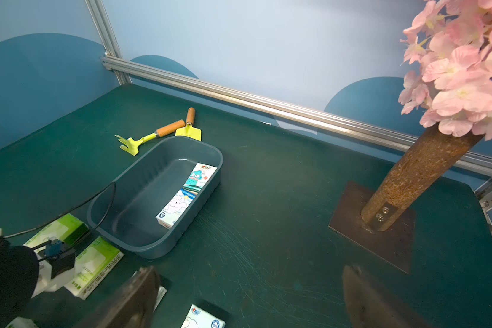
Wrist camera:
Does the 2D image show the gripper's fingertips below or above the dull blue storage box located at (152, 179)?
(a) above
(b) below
(b)
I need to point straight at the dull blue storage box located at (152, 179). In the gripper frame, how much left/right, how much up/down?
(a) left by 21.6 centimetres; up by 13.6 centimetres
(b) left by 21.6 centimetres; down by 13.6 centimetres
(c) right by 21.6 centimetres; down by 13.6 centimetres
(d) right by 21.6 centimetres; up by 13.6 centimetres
(b)
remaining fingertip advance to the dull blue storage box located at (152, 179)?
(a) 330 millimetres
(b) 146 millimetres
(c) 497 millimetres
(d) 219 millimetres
(a)
